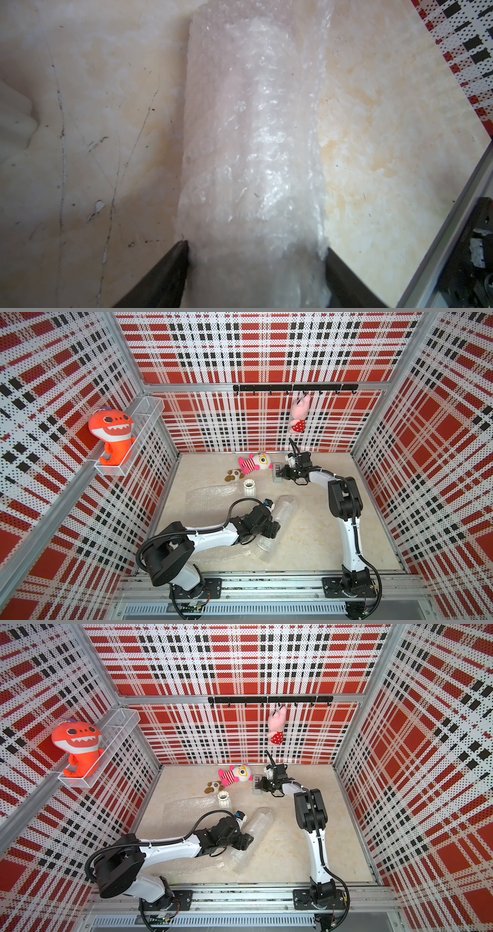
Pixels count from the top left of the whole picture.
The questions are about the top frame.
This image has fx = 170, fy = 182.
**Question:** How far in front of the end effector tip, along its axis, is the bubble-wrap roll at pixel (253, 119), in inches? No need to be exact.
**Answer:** 1in.

